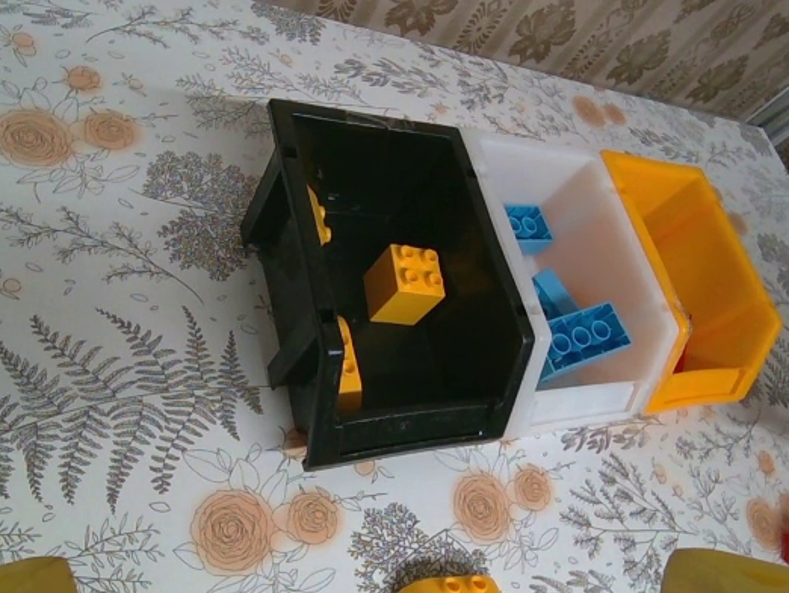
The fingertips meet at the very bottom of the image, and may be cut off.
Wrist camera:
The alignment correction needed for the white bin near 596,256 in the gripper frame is 16 cm to the right and 4 cm down.
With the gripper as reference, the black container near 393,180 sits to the right.
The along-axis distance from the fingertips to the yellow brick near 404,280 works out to 25 cm.
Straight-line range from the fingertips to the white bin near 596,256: 36 cm.
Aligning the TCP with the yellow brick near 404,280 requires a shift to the right.
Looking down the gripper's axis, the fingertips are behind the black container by 31 cm.
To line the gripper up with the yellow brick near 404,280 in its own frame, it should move 2 cm to the right and 3 cm down.
